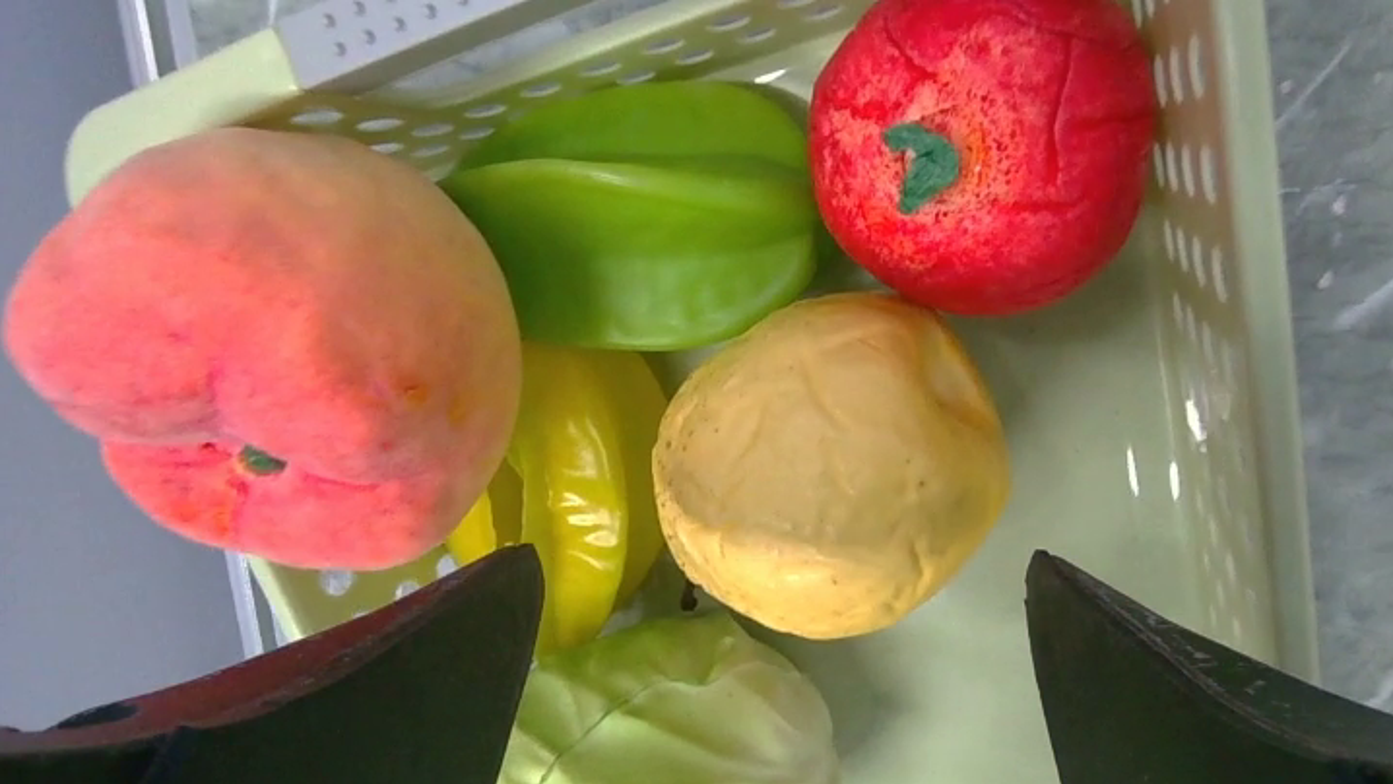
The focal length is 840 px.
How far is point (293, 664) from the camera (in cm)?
9.1
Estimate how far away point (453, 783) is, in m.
0.113
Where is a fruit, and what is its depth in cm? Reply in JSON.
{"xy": [260, 321], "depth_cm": 12.4}
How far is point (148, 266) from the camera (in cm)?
12.1
